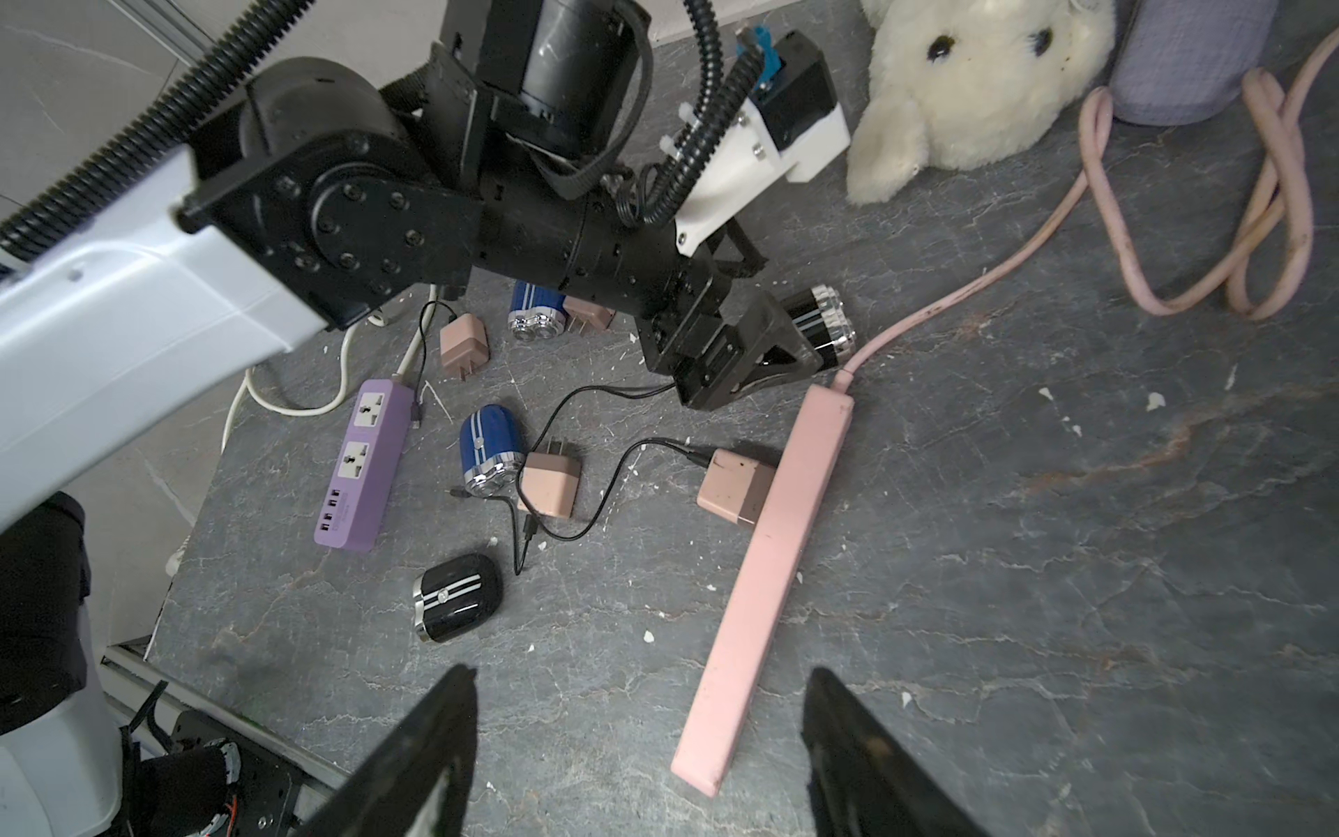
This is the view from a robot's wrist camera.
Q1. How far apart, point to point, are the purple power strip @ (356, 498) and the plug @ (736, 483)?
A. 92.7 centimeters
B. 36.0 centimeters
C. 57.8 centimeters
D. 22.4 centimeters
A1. B

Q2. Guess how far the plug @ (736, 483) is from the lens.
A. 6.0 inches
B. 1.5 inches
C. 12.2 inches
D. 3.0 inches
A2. C

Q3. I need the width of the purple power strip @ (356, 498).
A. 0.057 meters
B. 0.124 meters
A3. A

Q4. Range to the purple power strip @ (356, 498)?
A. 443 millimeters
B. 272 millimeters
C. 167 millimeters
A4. A

